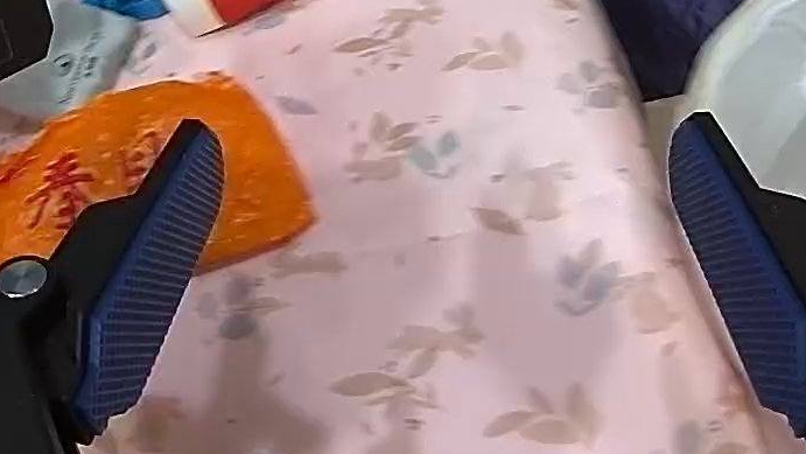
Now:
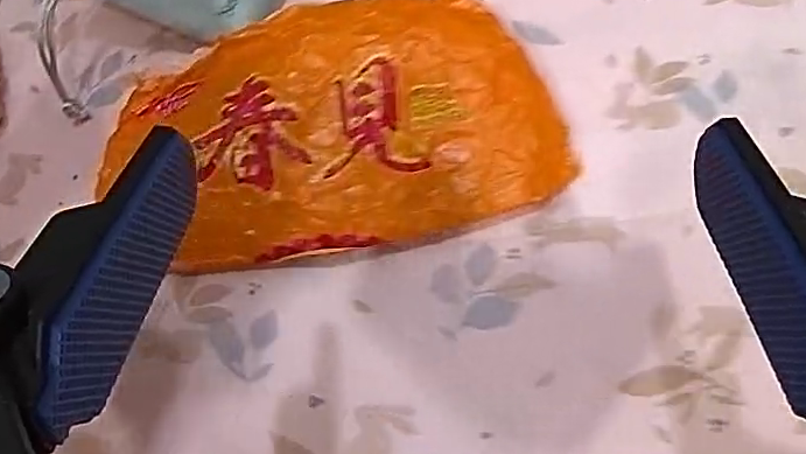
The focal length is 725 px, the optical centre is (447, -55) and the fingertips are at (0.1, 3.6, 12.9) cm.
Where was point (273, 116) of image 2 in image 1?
[78, 178]
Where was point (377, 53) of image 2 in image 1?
[149, 128]
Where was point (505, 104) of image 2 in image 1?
[246, 165]
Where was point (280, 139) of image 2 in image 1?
[82, 195]
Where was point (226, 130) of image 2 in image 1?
[47, 190]
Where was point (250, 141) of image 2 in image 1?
[63, 198]
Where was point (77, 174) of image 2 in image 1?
out of view
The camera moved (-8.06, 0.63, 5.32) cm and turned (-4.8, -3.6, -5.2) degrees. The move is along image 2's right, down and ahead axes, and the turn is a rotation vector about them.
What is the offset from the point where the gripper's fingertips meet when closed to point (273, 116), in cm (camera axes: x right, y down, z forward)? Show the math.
Same point in image 1: (78, 178)
Lens distortion: too large to triangulate
Depth by eye ≈ 19.9 cm
Right of the camera ≈ -5.0 cm
Down from the camera ≈ 4.9 cm
Offset = (right, down, depth) − fingertips = (-5.0, 4.9, 19.9) − (0.1, 3.6, 12.9) = (-5.1, 1.3, 7.0) cm
Between the fingers? no
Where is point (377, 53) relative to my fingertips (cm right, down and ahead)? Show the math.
Same point in image 1: (149, 128)
Lens distortion: too large to triangulate
Depth by eye ≈ 20.9 cm
Right of the camera = (x − centre x) × depth ÷ focal length = (377 − 447) × 20.9 ÷ 725 = -2.0 cm
Down from the camera = (y − centre y) × depth ÷ focal length = (53 − (-55)) × 20.9 ÷ 725 = 3.1 cm
Offset = (right, down, depth) − fingertips = (-2.0, 3.1, 20.9) − (0.1, 3.6, 12.9) = (-2.1, -0.5, 8.0) cm
Between the fingers? no
